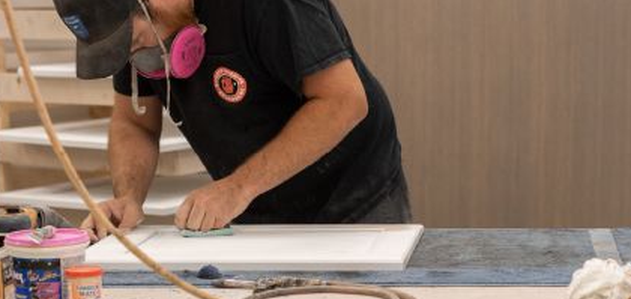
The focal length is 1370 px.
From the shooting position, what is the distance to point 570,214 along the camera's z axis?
496 centimetres

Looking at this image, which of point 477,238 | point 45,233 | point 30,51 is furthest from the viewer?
point 30,51

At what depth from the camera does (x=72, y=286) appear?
202cm

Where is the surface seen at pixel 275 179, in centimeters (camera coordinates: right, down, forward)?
(-8, 6, 273)

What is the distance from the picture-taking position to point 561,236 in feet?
8.62

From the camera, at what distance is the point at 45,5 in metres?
4.42

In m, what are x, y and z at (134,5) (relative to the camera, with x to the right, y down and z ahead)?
(-0.34, -0.27, 2.56)

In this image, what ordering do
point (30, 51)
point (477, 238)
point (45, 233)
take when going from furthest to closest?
point (30, 51) > point (477, 238) > point (45, 233)

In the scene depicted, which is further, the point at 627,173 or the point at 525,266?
the point at 627,173

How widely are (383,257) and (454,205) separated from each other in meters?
2.66

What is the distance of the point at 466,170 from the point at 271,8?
7.88ft

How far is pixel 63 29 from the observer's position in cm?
417

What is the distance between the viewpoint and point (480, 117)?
16.2ft

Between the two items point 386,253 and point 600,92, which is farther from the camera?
point 600,92

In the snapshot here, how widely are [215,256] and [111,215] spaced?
1.64 feet

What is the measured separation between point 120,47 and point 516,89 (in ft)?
8.44

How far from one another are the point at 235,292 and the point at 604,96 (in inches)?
117

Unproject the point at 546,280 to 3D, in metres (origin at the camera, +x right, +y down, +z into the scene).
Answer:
(0.38, 0.21, 2.22)

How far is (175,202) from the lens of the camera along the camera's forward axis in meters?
4.00

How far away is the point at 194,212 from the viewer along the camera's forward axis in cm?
266

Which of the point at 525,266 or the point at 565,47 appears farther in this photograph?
the point at 565,47

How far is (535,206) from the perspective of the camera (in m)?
4.98

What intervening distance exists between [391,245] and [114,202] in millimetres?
689
